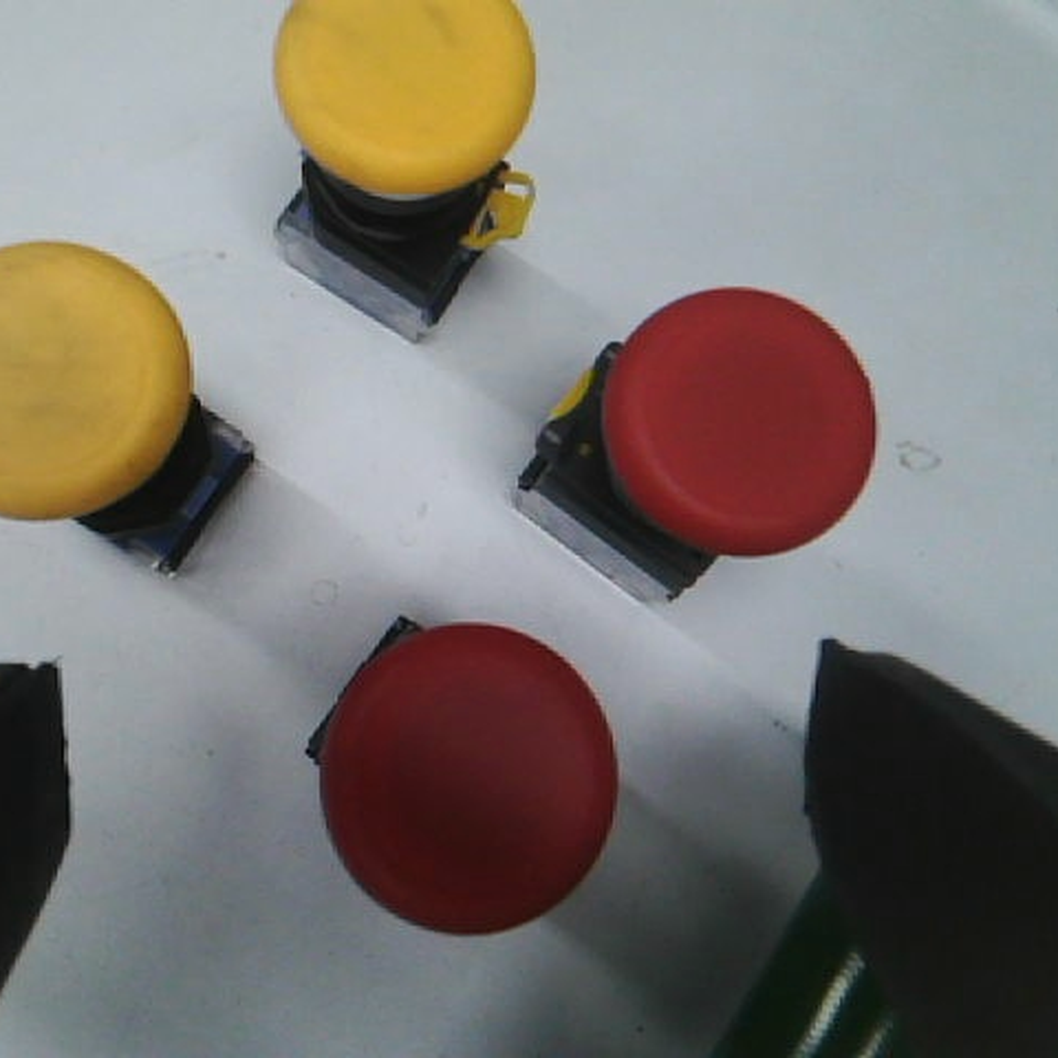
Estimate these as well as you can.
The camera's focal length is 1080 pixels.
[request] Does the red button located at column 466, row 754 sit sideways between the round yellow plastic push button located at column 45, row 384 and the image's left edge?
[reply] no
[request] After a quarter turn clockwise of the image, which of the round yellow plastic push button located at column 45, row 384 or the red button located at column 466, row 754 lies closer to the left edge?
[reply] the red button
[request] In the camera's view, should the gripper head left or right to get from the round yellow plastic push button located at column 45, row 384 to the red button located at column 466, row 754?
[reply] right
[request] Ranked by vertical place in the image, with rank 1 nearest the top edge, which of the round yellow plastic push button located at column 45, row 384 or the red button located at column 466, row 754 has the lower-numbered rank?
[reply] the round yellow plastic push button
